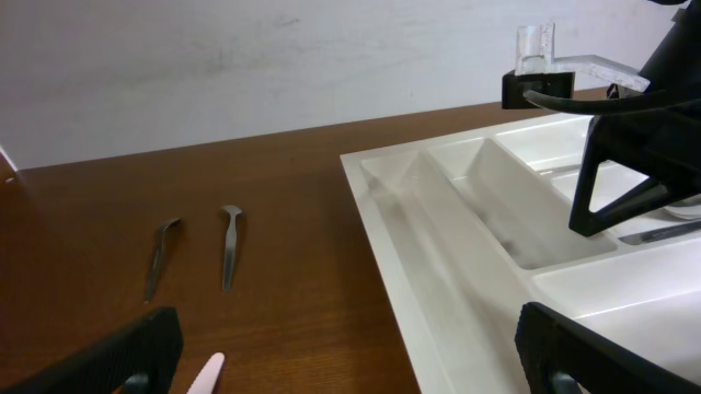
> does the spot at pixel (244, 95) sit further than 100 centimeters away from the lens
A. Yes B. No
B. No
> Compare the spot at pixel (564, 151) with the spot at pixel (196, 84): which one is closer to the camera?
A. the spot at pixel (196, 84) B. the spot at pixel (564, 151)
B. the spot at pixel (564, 151)
> Which is nearer to us in this shot, the spot at pixel (593, 158) or the spot at pixel (542, 158)?
A. the spot at pixel (593, 158) B. the spot at pixel (542, 158)
A. the spot at pixel (593, 158)
> Any idea how far the spot at pixel (593, 158) is from the spot at pixel (196, 84)?
A. 154.9 centimeters B. 54.1 centimeters C. 91.6 centimeters
B. 54.1 centimeters
